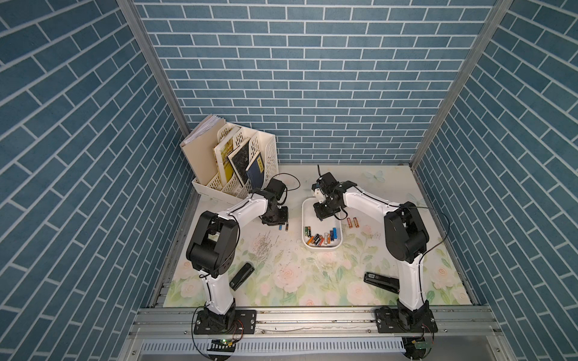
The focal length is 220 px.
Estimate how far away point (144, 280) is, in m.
0.800
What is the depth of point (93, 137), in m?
0.601
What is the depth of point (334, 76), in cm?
89.8
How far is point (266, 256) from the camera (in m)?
0.904
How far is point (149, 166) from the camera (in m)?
0.833
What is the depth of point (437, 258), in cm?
90.6
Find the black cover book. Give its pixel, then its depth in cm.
(239, 158), 99.3 cm
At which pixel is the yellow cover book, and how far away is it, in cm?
(225, 168), 99.6 cm
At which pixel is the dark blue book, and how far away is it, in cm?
(256, 170), 104.2 cm
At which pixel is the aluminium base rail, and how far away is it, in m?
(146, 323), 0.760 m
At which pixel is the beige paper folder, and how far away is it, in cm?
(198, 145), 90.6 cm
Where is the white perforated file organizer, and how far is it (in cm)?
(246, 157), 101.9 cm
